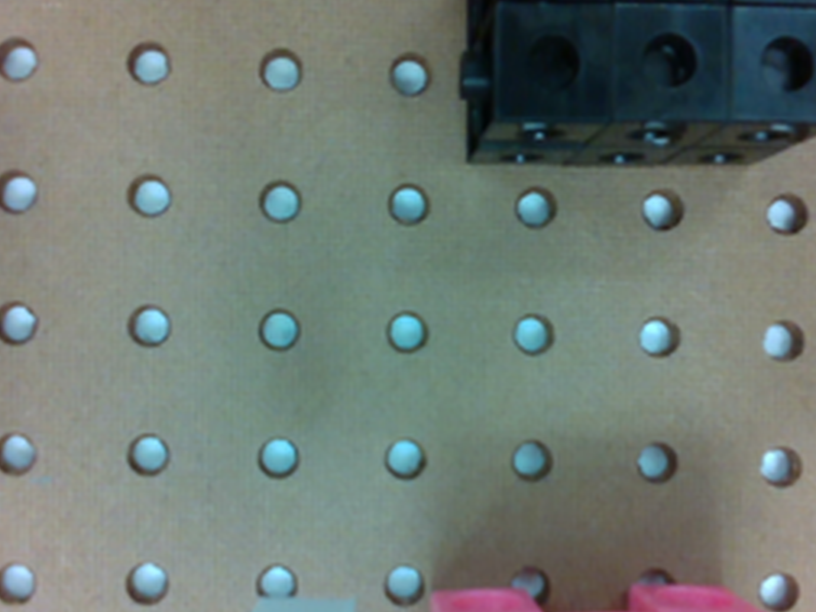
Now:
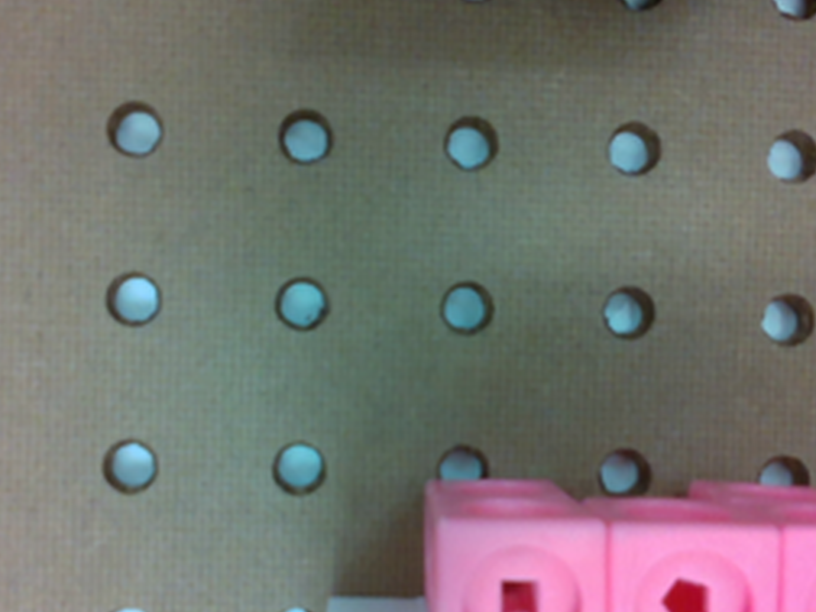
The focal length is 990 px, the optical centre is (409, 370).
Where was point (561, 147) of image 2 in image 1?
[604, 337]
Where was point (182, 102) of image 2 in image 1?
[315, 309]
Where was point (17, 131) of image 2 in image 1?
[191, 334]
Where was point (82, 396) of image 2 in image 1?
[240, 533]
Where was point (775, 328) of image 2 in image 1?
[771, 471]
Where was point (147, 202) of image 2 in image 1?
[288, 385]
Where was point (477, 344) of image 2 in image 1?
[540, 489]
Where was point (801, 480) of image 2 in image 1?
[792, 590]
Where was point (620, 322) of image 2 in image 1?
[650, 468]
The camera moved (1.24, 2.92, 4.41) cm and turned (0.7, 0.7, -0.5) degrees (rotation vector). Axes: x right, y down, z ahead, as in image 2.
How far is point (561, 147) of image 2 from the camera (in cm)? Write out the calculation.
Same point in image 1: (604, 337)
Lens distortion: small
Without the rotation = (604, 337) rotated by (-0.7, -0.7, 0.5) degrees = (592, 351)
Shift in y = 351 - 147 = 204 px
Pixels from centre = 351 - 370 = -19 px
Depth = (focal length × move down - pixels from centre × move ahead) / shift = (990 × 2.92 - (-19) × 4.41) / 204 = (2890.8 - (-83.79)) / 204 = 2974.59 / 204 = 14.6 cm
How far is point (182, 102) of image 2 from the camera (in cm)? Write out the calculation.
Same point in image 1: (315, 309)
Lens distortion: small
Without the rotation = (315, 309) rotated by (-0.7, -0.7, 0.5) degrees = (303, 320)
Shift in y = 320 - 102 = 218 px
Pixels from centre = 320 - 370 = -50 px
Depth = (focal length × move down - pixels from centre × move ahead) / shift = (990 × 2.92 - (-50) × 4.41) / 218 = (2890.8 - (-220.5)) / 218 = 3111.3 / 218 = 14.3 cm
